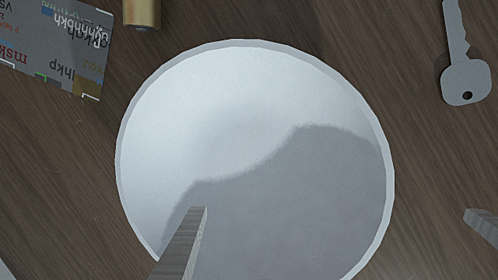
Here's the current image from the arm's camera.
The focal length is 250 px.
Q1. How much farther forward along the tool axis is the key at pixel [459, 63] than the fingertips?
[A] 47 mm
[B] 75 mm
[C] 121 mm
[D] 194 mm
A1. [A]

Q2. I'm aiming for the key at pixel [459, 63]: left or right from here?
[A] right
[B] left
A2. [A]

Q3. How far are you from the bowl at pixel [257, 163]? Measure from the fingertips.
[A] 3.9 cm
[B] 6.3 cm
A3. [B]

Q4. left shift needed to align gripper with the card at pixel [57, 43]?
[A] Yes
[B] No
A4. [A]

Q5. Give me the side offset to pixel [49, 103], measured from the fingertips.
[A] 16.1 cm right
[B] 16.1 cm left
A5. [B]

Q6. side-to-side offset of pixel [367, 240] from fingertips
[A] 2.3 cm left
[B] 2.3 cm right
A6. [B]

